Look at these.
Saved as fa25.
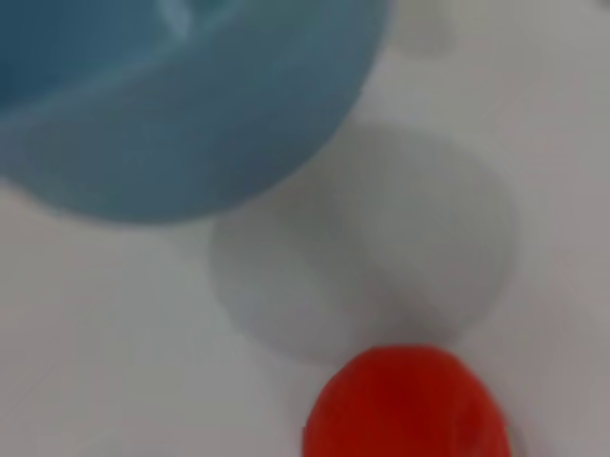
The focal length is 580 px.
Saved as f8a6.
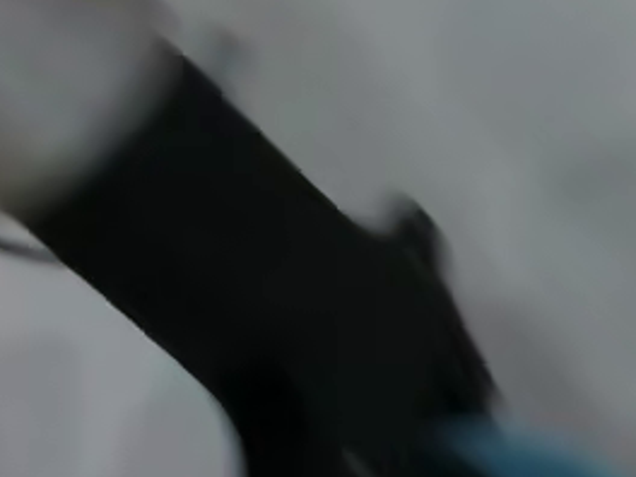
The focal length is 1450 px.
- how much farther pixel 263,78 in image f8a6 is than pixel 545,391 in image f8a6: 0.141 m
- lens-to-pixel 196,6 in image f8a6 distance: 0.641 m
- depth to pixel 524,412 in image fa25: 0.232 m
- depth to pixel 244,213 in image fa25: 0.300 m
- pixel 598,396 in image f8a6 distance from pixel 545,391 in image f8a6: 0.017 m
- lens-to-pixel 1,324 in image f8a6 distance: 0.568 m
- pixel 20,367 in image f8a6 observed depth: 0.550 m
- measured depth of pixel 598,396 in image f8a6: 0.446 m
